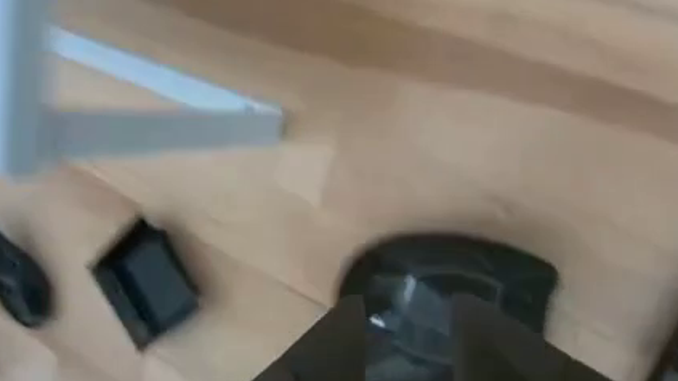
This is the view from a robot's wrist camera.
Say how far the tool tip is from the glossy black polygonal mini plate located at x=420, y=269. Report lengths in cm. 9.2 cm
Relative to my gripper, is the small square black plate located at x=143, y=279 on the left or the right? Left
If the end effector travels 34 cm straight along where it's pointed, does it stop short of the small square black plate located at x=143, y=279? No
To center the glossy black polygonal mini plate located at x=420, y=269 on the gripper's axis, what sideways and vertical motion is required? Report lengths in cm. Right: 1.2 cm, down: 3.0 cm
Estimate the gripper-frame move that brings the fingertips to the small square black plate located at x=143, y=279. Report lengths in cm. Left: 13.3 cm, down: 7.4 cm, forward: 16.8 cm
